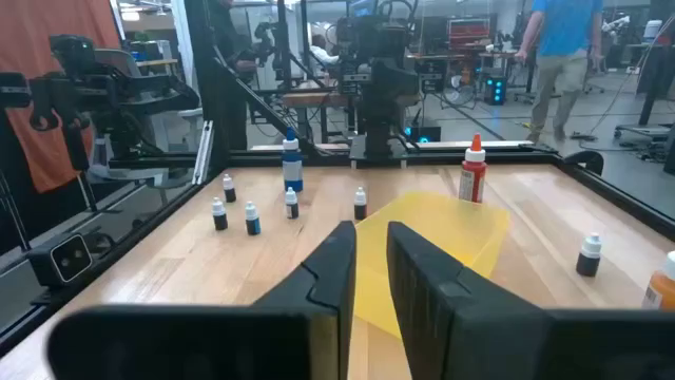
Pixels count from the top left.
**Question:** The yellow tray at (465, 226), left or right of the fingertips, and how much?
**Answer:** The lateral move that lines the hand up with the yellow tray is 0.140 meters to the right.

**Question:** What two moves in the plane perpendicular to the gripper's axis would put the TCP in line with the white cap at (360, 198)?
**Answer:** The alignment correction needed for the white cap at (360, 198) in the end effector's frame is 0.021 meters to the right and 0.135 meters down.

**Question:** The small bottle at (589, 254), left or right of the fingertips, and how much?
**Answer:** The lateral move that lines the hand up with the small bottle at (589, 254) is 0.258 meters to the right.

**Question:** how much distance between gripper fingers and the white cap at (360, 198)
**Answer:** The distance from the fingertips to the white cap at (360, 198) is 0.401 meters.

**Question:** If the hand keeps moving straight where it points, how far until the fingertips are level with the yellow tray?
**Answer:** In the gripper's forward direction, the gap from the tips to the yellow tray measures 0.267 meters.

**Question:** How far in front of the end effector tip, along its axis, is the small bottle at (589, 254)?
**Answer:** Projected onto the approach axis, the distance from the fingertips to the small bottle at (589, 254) comes to 0.220 meters.

